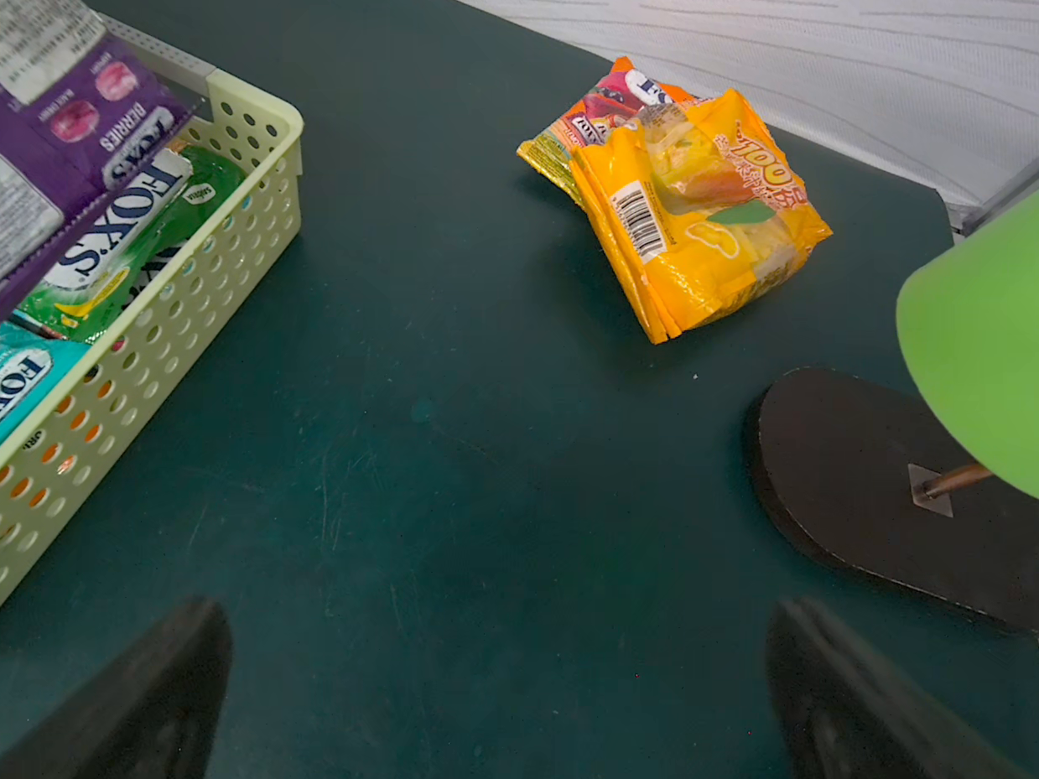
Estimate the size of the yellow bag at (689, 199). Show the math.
Actual size ≈ 14.5 cm
Edges: (639, 115), (749, 300)
Size in pixels = √((749 - 639)² + (300 - 115)²) = 215 px
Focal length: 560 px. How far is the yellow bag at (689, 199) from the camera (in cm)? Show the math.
Distance from the camera = focal length · actual size / size in pixels = 560 · 14.5 / 215 = 37.8 cm
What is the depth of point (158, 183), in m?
0.313
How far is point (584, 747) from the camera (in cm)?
26.5
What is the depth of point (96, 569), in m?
0.264
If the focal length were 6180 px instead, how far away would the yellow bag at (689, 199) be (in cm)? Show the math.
Distance from the camera = focal length · actual size / size in pixels = 6180 · 14.5 / 215 = 416.8 cm
